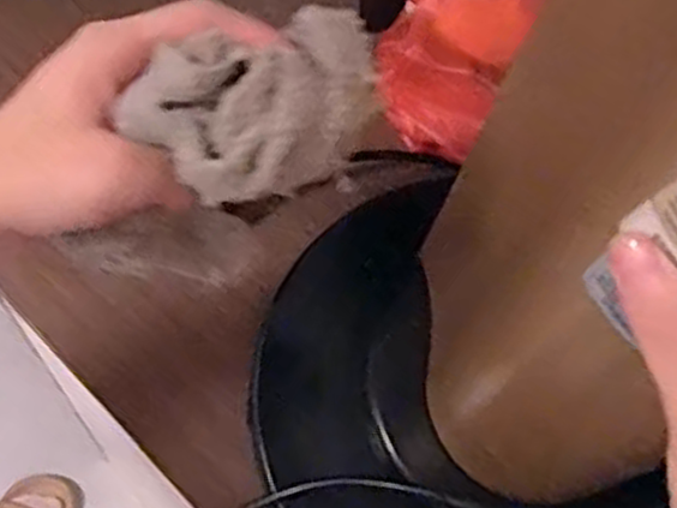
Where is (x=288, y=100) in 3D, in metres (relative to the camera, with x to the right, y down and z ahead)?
(-0.017, -0.050, 0.285)

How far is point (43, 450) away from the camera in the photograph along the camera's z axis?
1.217m

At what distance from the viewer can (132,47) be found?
30.6cm

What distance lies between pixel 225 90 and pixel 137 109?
34 millimetres

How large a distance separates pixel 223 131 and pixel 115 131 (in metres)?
0.042

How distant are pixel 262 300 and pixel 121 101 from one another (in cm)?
26.6

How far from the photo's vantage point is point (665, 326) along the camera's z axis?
0.795 feet

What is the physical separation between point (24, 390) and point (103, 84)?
0.999 metres

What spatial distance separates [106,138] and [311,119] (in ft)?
0.236

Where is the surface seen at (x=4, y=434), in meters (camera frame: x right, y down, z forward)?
(-0.461, 0.247, 1.194)

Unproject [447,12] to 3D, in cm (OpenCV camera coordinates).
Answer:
(6.6, -15.0, 55.3)

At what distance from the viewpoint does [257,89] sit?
0.285 m

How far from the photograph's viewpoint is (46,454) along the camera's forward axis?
122.0 cm

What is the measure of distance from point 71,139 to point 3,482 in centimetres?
103.0

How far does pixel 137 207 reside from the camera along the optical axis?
1.011ft

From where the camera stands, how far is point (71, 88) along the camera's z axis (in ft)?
0.984

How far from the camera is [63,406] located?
4.022ft

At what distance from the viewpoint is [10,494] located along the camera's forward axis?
119.5 centimetres
